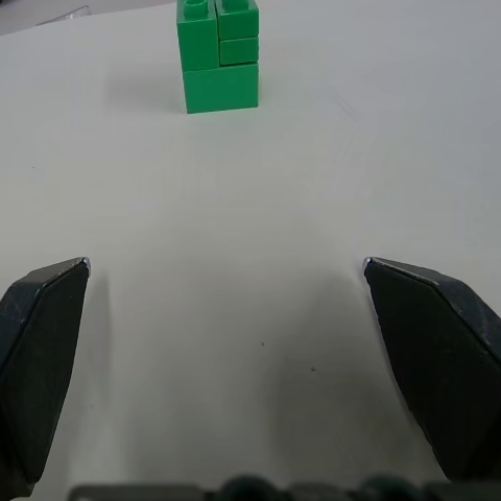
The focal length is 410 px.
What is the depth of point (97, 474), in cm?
8.3
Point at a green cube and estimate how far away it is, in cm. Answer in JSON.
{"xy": [200, 51], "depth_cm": 16.6}
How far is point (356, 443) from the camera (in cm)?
8.2
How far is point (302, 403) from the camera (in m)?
0.089
